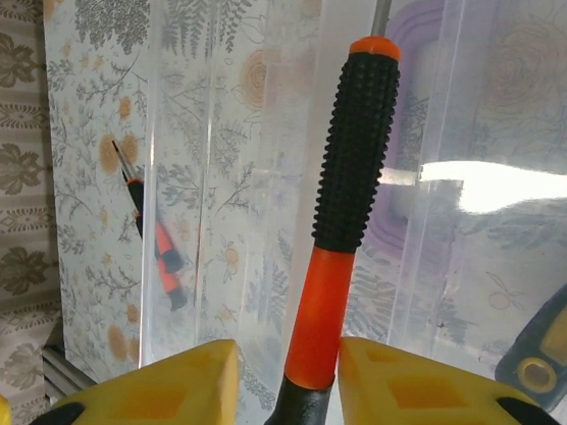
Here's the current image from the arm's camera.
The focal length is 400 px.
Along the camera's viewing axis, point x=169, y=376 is 7.3 centimetres out.
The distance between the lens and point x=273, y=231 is 26.8 centimetres.
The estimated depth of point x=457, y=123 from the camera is 18.6 centimetres.
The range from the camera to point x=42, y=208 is 56.4 centimetres.
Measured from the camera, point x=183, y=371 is 7.4 centimetres away.
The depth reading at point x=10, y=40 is 51.2 centimetres.
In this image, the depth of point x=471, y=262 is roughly 18.9 centimetres.
